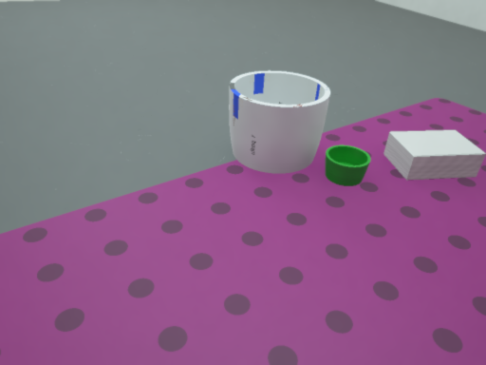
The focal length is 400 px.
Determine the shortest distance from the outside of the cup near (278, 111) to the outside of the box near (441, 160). 3 in.
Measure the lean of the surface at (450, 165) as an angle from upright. 0°.
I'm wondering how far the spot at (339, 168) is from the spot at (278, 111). 3 in.
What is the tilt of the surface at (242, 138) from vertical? 4°.
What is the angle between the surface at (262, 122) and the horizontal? 89°.
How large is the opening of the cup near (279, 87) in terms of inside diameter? 3 in.
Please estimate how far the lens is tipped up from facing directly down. 57°.
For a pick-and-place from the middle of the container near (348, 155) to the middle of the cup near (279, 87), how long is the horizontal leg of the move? 3 in.
